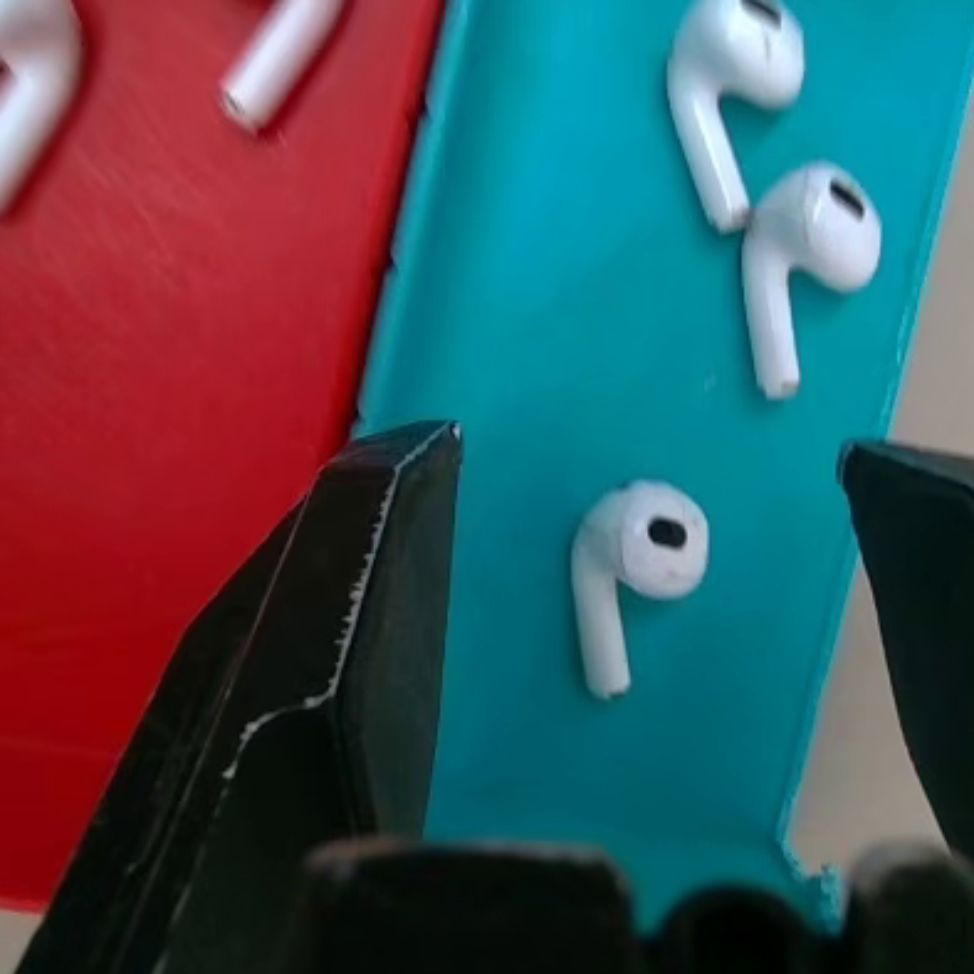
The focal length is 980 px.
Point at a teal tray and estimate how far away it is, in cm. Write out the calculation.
Location: (552, 184)
Edges: (399, 234), (903, 369)
Size in the image = sqrt((903 - 399)^2 + (369 - 234)^2) = 522 px
Actual size: about 7.4 cm
Distance = focal length * actual size / size in the image = 980 * 7.4 / 522 = 13.9 cm
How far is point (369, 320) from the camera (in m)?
0.127
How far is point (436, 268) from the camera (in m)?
0.128
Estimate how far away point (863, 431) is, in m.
0.140
